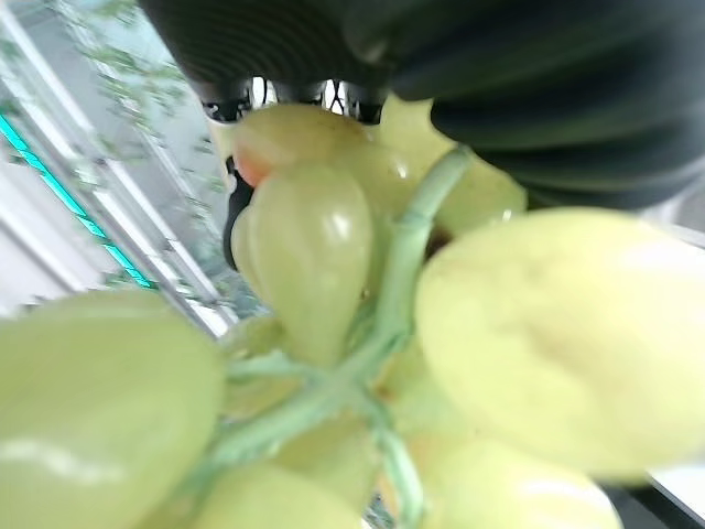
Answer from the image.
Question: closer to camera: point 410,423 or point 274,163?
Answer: point 410,423

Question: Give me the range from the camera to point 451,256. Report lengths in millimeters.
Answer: 66 millimetres

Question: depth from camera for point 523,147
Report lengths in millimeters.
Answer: 63 millimetres

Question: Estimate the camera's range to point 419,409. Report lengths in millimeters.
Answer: 72 millimetres

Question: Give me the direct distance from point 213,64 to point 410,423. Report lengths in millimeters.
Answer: 95 millimetres

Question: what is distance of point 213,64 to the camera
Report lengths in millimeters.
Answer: 84 millimetres

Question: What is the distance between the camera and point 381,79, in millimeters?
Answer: 76 millimetres

